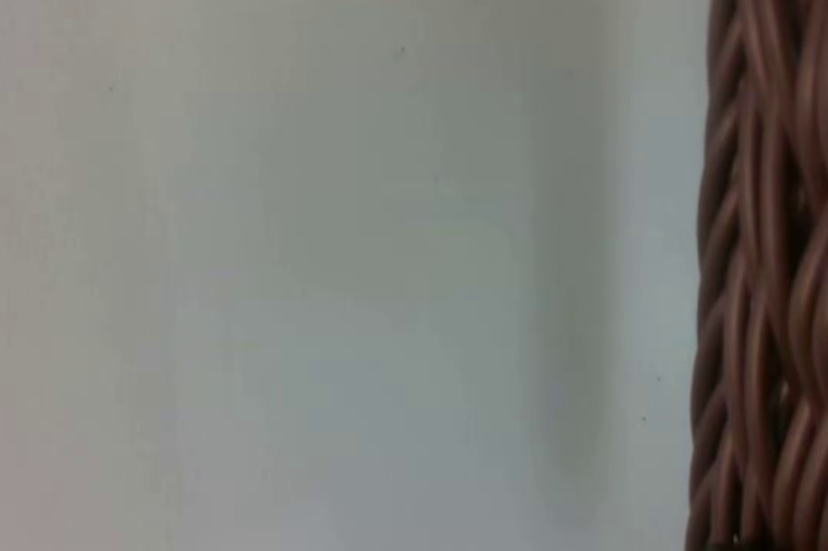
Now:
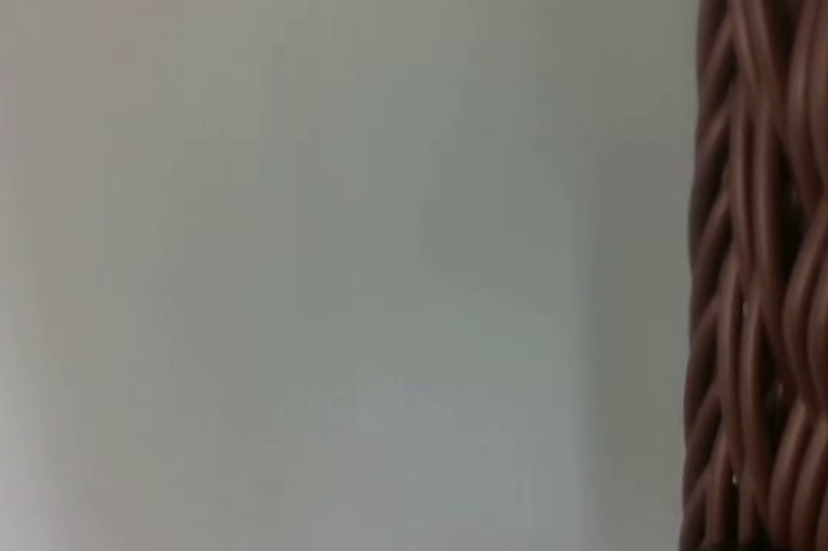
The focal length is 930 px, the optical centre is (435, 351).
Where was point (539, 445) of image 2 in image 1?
[401, 351]
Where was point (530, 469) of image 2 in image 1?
[394, 374]
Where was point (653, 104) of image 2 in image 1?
[488, 20]
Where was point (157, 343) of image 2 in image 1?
[7, 259]
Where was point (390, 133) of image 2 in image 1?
[228, 49]
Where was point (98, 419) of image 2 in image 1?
out of view
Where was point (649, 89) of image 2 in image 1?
[482, 5]
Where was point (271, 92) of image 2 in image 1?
[104, 10]
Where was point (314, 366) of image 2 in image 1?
[169, 279]
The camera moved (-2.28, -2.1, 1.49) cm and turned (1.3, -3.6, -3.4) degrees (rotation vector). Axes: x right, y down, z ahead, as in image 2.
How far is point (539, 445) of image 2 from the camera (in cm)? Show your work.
Match in image 1: (401, 351)
Lens distortion: small
Without the rotation = (401, 351) rotated by (-1.3, 3.6, 3.4) degrees = (459, 372)
Disparity in x = 459 − 539 = -80 px
Pixels from centre = 459 − 435 = 24 px
Depth = (focal length × move right − pixels from centre × move ahead) ÷ disparity = (930 × (-2.28) − 24 × 1.49) ÷ (-80) = (-2120.4 − 35.76) ÷ (-80) = -2156.16 ÷ (-80) = 27.0 cm
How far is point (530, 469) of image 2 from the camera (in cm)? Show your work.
Match in image 1: (394, 374)
Lens distortion: small
Without the rotation = (394, 374) rotated by (-1.3, 3.6, 3.4) degrees = (451, 394)
Disparity in x = 451 − 530 = -79 px
Pixels from centre = 451 − 435 = 16 px
Depth = (focal length × move right − pixels from centre × move ahead) ÷ disparity = (930 × (-2.28) − 16 × 1.49) ÷ (-79) = (-2120.4 − 23.84) ÷ (-79) = -2144.24 ÷ (-79) = 27.1 cm
